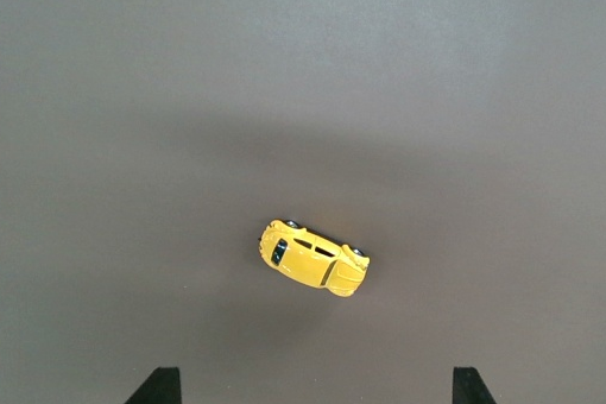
the yellow beetle car width estimate (centimetres) = 4.6
the yellow beetle car end-to-end length (centimetres) = 10.5
